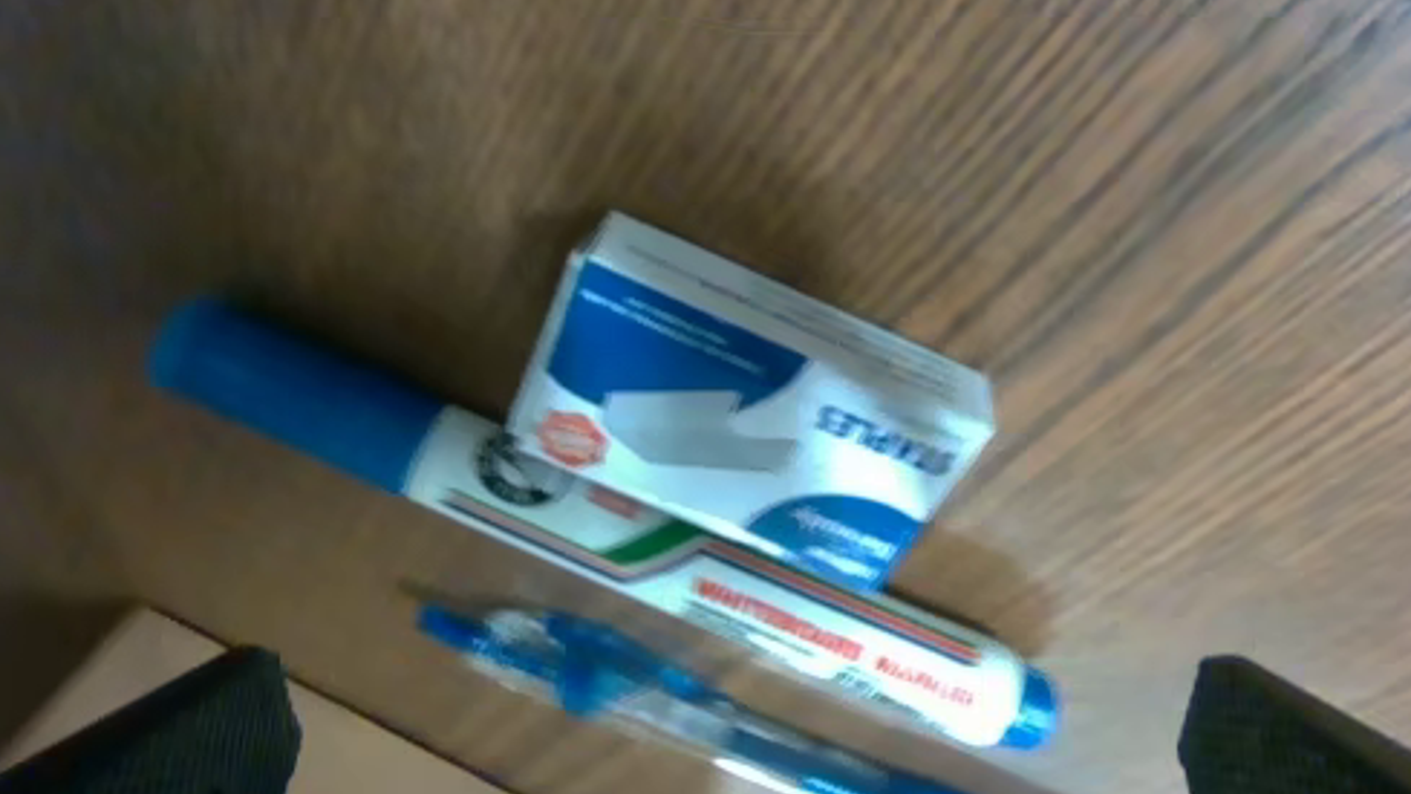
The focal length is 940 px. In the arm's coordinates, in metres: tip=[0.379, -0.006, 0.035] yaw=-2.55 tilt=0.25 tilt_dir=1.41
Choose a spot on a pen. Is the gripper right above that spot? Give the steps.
Pen: pixel (555, 653)
Where the gripper would land: (780, 500)
Offset right in the picture ≈ -0.039 m
Offset up in the picture ≈ -0.052 m
Picture right, in the arm's axes = (cos(yaw), sin(yaw)) = (cos(-2.55), sin(-2.55)) = (-0.830, -0.558)
Picture up, in the arm's axes = (-sin(yaw), cos(yaw)) = (0.558, -0.830)
Move = offset right × picture right + offset up × picture up = -0.039 × (-0.830, -0.558) + (-0.052) × (0.558, -0.830) = (0.003, 0.065) m
Goal = tip + move = (0.379, -0.006) + (0.003, 0.065) = (0.382, 0.059) m
Length of the move = √(0.003² + 0.065²) = 0.065 m
Lined up (within 0.02 m)? 0.065 ≥ 0.02, so no
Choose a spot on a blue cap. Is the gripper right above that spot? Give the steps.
Blue cap: pixel (1034, 726)
Where the gripper would land: (780, 500)
Offset right in the picture ≈ 0.040 m
Offset up in the picture ≈ -0.043 m
Picture right, in the arm's axes = (cos(yaw), sin(yaw)) = (cos(-2.55), sin(-2.55)) = (-0.830, -0.558)
Picture up, in the arm's axes = (-sin(yaw), cos(yaw)) = (0.558, -0.830)
Move = offset right × picture right + offset up × picture up = 0.040 × (-0.830, -0.558) + (-0.043) × (0.558, -0.830) = (-0.057, 0.013) m
Goal = tip + move = (0.379, -0.006) + (-0.057, 0.013) = (0.322, 0.007) m
Length of the move = √((-0.057)² + 0.013²) = 0.058 m
Lined up (within 0.02 m)? 0.058 ≥ 0.02, so no
